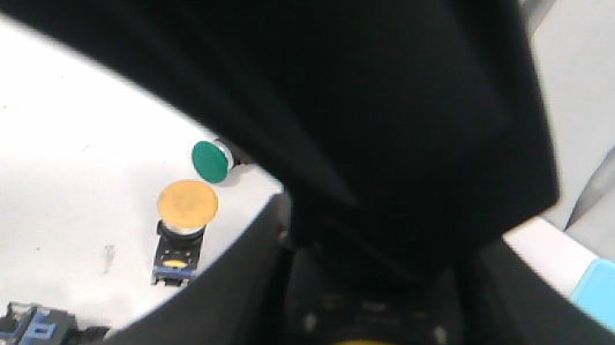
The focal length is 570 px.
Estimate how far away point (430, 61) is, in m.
0.06
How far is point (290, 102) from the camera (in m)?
0.06
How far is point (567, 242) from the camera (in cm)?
55.8
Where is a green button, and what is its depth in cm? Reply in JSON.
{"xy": [209, 158], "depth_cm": 47.9}
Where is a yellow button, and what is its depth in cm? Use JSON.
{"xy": [188, 203], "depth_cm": 37.1}
